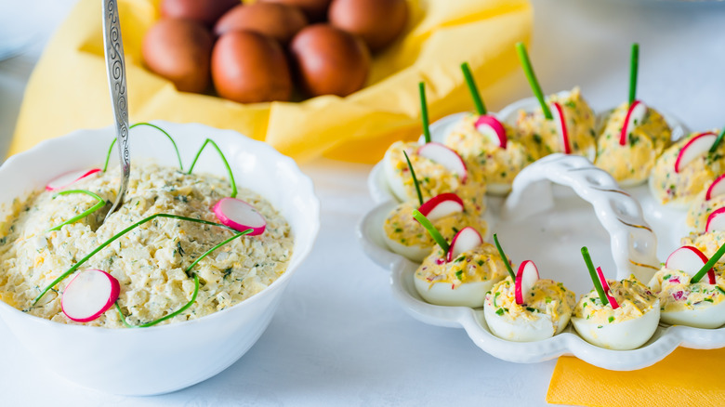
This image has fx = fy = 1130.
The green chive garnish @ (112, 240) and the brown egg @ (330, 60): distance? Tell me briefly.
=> Best guess: 246 mm.
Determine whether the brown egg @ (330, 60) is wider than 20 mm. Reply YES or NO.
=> YES.
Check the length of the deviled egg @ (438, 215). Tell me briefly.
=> close to 52 mm
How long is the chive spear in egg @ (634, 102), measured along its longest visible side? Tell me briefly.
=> Estimated 59 mm.
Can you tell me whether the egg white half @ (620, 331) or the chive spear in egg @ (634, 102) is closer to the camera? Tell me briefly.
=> The egg white half is nearer the lens.
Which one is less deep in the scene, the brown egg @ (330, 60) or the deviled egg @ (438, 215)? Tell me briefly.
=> I'd say the deviled egg.
